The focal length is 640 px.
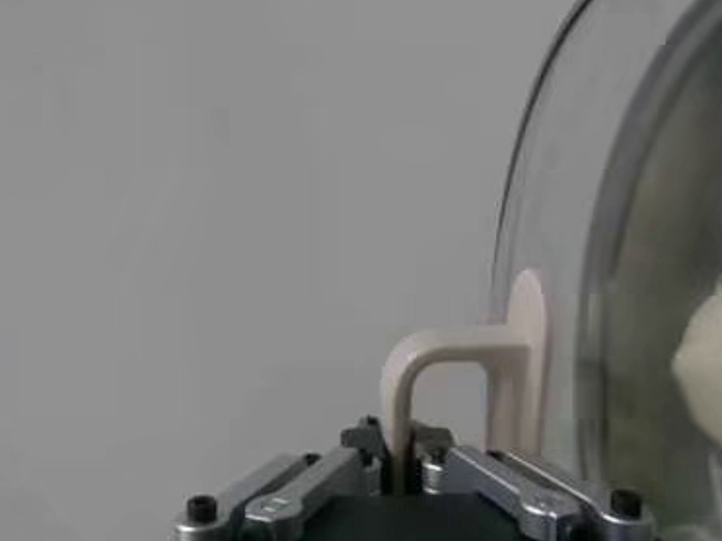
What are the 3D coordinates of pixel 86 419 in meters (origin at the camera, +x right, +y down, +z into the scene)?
(-0.222, 0.120, 0.512)

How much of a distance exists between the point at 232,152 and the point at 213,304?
0.389 ft

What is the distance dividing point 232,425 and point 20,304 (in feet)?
0.643

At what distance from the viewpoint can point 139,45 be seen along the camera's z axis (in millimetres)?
495

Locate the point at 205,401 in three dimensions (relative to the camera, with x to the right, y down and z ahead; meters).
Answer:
(-0.124, 0.105, 0.507)

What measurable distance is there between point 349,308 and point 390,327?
0.035 meters

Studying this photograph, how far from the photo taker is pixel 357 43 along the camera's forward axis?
488mm

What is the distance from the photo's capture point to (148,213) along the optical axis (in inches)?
19.73

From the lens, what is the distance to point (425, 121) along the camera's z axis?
491mm

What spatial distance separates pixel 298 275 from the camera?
0.500 m

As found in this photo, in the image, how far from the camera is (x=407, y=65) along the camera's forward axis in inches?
19.24

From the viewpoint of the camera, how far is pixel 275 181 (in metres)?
0.496

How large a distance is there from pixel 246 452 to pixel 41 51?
35.2 cm

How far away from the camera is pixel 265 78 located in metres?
0.492

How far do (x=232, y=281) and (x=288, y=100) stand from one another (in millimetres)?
145

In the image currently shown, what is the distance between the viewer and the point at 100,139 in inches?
19.69

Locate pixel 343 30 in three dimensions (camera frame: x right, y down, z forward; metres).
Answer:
(-0.013, -0.180, 0.488)

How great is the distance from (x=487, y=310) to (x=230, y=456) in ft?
0.768
